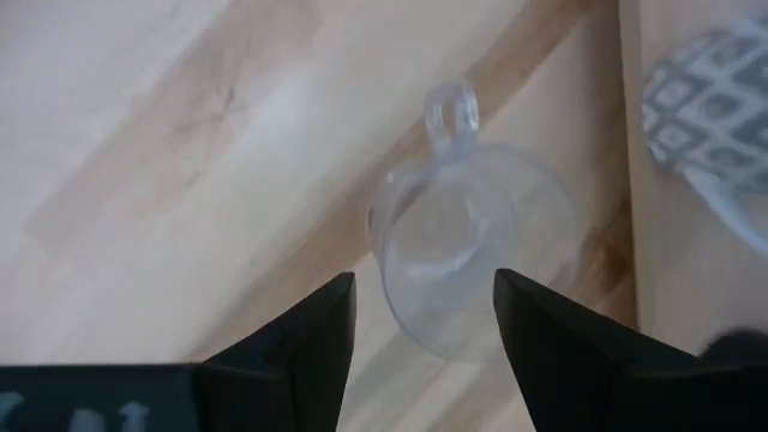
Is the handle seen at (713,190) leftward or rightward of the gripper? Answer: right
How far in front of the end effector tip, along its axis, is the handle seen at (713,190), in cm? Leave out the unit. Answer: 8.8
